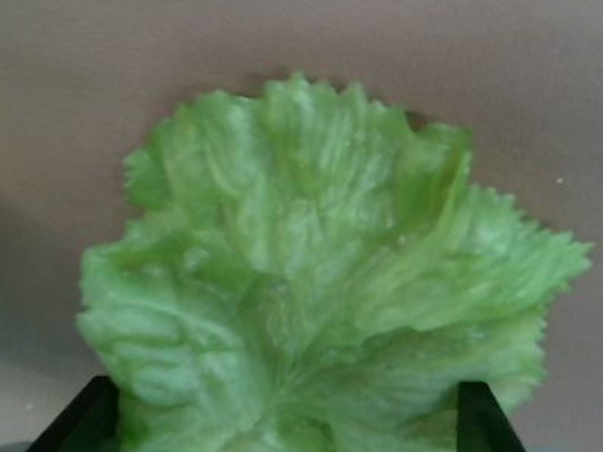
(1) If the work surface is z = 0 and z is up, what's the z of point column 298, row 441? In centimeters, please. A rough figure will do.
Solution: 2 cm
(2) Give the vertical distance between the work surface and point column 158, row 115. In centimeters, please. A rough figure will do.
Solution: 0 cm
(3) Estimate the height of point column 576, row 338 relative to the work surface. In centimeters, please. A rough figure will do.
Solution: 0 cm
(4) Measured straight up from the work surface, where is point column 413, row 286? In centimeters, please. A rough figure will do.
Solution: 2 cm
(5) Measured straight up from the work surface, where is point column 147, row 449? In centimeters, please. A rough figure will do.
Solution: 3 cm
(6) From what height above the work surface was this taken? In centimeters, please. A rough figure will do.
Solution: 13 cm
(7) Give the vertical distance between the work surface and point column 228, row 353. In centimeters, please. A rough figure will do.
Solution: 2 cm
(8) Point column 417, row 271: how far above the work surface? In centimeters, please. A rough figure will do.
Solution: 2 cm
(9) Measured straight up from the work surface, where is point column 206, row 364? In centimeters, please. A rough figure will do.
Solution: 2 cm
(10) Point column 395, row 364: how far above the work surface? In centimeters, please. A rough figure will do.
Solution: 2 cm
